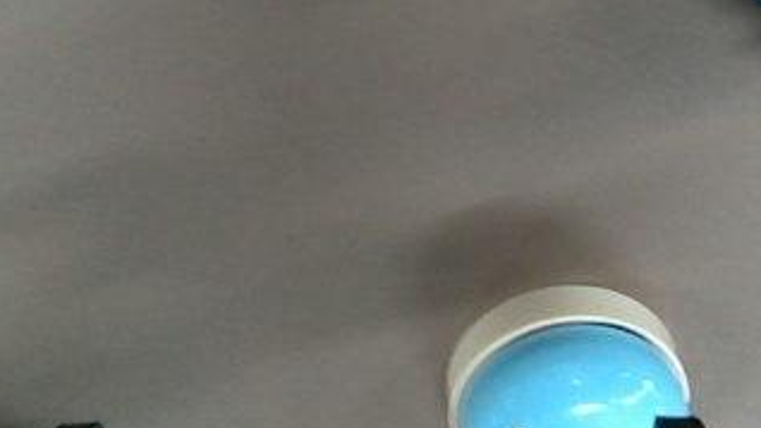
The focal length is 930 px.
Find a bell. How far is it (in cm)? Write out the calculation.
Pixel: (565, 426)
Edge pixels: (448, 411), (690, 411)
Span in pixels = 690 - 448 = 242 px
Actual span ≈ 6.0 cm
Distance = focal length × actual span / span in pixels = 930 × 6.0 / 242 = 23.1 cm
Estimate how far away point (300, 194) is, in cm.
22.7
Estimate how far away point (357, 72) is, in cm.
21.4
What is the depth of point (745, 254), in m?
0.24
